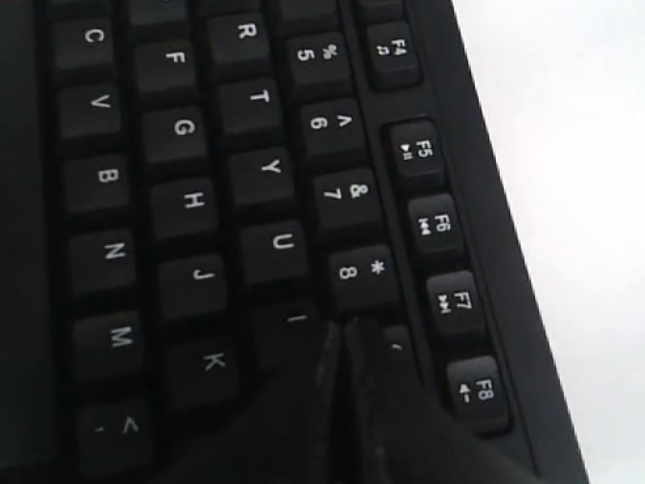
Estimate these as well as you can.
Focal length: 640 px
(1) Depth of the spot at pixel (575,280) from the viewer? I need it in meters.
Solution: Roughly 0.171m
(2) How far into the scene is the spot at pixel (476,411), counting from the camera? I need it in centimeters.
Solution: Roughly 13.6cm
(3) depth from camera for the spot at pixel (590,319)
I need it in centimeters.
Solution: Roughly 16.8cm
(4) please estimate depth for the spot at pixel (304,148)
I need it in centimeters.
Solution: Roughly 15.4cm
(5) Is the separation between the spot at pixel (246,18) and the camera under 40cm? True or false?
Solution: True
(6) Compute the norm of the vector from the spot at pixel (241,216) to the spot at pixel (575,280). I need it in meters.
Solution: Roughly 0.090m
